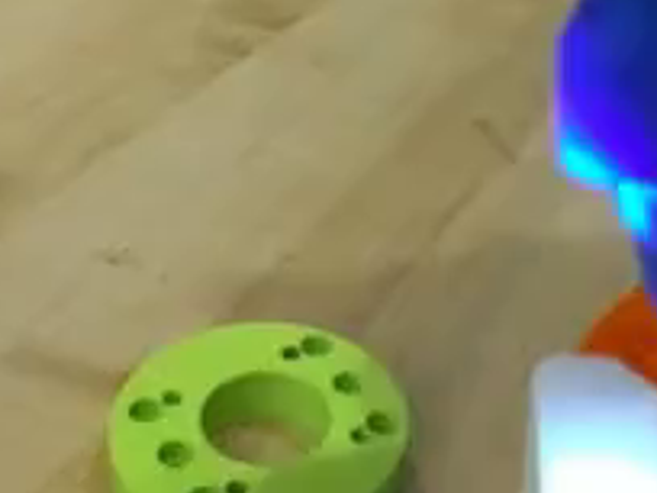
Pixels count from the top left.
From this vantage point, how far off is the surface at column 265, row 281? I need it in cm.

Looks like 42.8 centimetres.

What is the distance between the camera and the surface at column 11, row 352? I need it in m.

The surface at column 11, row 352 sits about 0.393 metres away.

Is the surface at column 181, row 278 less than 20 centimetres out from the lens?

no

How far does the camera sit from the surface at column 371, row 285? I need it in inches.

17.0 inches from the camera.

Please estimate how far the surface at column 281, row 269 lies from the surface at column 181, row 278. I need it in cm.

Roughly 3.6 centimetres.

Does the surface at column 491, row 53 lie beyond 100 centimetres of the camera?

no

